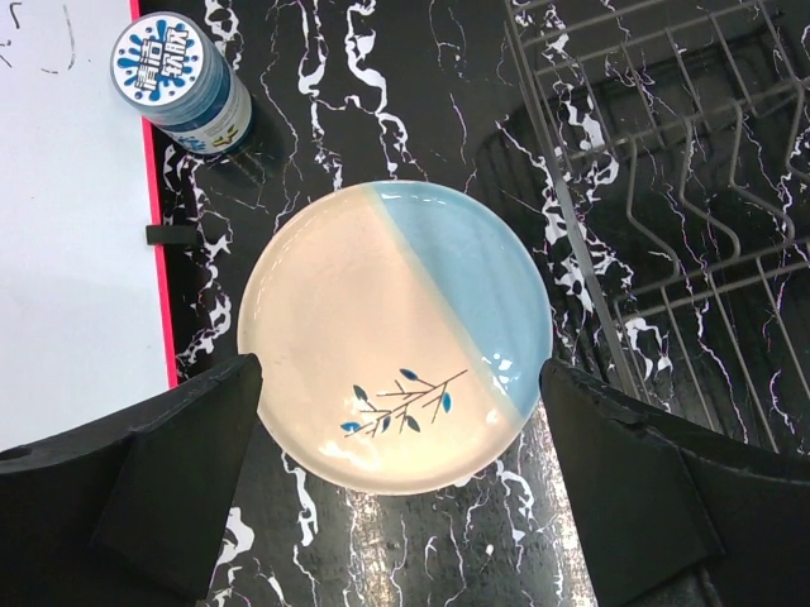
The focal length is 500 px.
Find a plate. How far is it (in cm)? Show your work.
Pixel: (395, 312)
Edge pixels: (352, 187), (442, 485)
Apparent size = √((442 - 352)² + (485 - 187)²) = 311 px
Actual size ≈ 20.7 cm
Distance from the camera = focal length × actual size / apparent size = 500 × 20.7 / 311 = 33.3 cm
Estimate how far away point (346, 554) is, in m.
0.329
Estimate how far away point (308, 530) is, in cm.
33.2
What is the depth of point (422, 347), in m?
0.330
